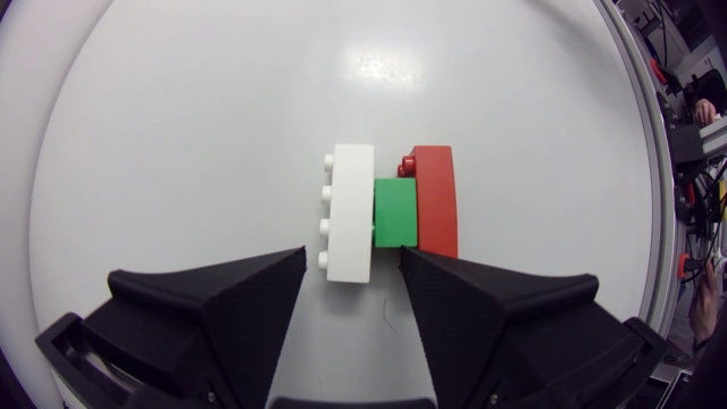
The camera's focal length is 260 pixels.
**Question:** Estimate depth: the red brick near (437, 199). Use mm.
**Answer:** About 113 mm from the camera.

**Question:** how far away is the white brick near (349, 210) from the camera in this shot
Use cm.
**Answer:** 11.5 cm or so.

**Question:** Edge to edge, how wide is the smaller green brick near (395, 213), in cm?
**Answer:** 1.9 cm or so.

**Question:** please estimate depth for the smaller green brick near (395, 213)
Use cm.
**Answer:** 11.3 cm, roughly.

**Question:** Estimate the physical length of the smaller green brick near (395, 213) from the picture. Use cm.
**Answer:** close to 3.1 cm

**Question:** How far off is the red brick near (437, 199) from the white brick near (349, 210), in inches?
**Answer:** roughly 1.6 in

